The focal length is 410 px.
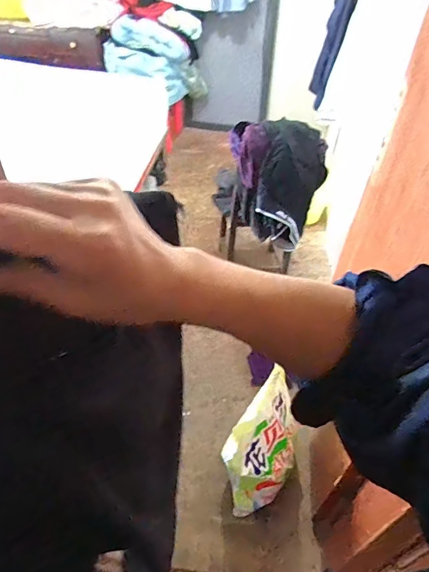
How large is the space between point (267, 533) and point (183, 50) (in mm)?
2501

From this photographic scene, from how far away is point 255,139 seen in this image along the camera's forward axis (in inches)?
50.31

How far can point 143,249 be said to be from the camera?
217 millimetres

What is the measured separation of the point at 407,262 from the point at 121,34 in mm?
2393

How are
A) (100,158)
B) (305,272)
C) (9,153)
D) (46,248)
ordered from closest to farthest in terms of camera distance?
(46,248) < (305,272) < (9,153) < (100,158)

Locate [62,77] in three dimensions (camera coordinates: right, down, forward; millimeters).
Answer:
(-792, -1089, 2179)

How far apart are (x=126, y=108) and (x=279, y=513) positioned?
7.031ft

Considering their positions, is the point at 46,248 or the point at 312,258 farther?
the point at 312,258

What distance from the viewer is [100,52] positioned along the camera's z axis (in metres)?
2.527

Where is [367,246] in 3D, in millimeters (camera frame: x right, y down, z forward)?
(353, -91, 940)

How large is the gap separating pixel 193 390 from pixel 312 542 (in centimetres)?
55.4

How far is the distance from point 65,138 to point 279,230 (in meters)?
1.545

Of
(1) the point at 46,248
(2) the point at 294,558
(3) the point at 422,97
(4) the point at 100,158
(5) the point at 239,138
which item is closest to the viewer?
(1) the point at 46,248

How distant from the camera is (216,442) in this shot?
4.145ft

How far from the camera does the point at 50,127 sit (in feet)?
7.319

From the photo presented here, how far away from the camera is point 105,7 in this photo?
7.755 ft

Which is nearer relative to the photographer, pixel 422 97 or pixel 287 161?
pixel 422 97

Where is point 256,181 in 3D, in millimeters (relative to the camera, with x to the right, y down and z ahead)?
(132, -328, 1286)

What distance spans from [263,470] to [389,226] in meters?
0.657

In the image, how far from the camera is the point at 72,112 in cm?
225.7

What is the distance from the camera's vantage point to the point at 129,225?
0.212 meters

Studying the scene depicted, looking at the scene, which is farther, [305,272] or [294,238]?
[305,272]

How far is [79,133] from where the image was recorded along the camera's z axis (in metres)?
2.306
